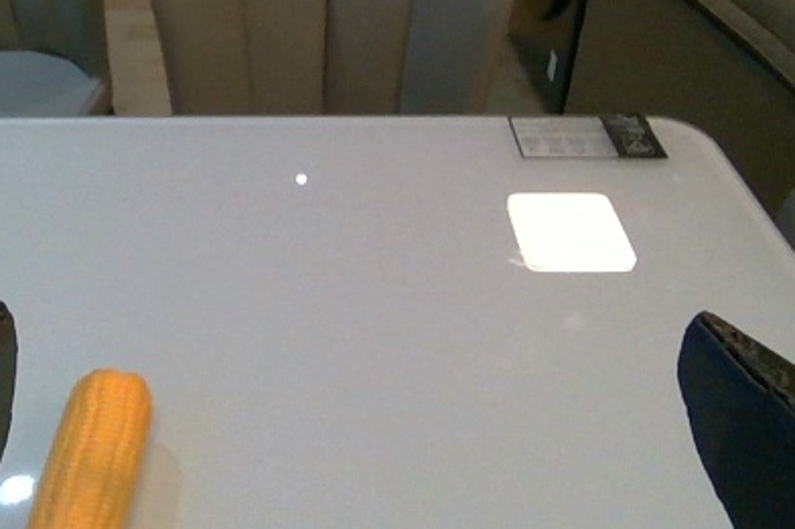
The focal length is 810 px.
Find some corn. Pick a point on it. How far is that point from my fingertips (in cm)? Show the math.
Where the fingertips would meet: pixel (344, 336), depth ~ 10.0 cm
Corn: pixel (92, 469), depth ~ 41.7 cm
Ahead = object depth - fingertip depth = 41.7 - 10.0 = 31.7 cm
Right of the fingertips ~ -10.5 cm
Down from the fingertips ~ 14.0 cm
Distance = sqrt(ahead**2 + right**2 + down**2) = sqrt(31.7**2 + (-10.5)**2 + 14.0**2) = 36.2 cm
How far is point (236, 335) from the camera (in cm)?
58.0
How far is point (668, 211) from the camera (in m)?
0.70
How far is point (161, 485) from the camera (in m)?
0.47
